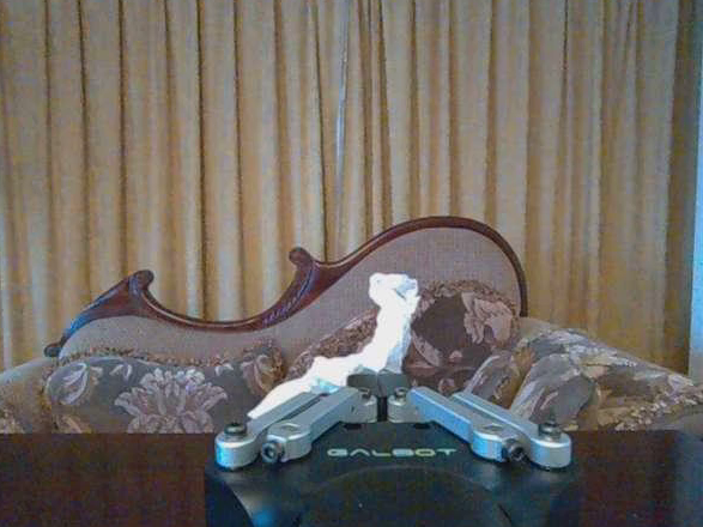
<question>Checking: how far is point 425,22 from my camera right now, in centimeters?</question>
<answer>The z-distance from the camera to point 425,22 is 217.9 centimeters.</answer>
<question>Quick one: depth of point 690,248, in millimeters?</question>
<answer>The range from the camera to point 690,248 is 2156 millimeters.</answer>
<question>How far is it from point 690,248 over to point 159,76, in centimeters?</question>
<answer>Straight-line distance, point 690,248 to point 159,76: 256.6 centimeters.</answer>
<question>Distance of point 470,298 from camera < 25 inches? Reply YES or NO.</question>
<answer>NO</answer>
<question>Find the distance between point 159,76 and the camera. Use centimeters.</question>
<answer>Point 159,76 is at a depth of 213.7 centimeters.</answer>
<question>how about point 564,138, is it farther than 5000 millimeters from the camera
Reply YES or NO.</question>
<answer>NO</answer>
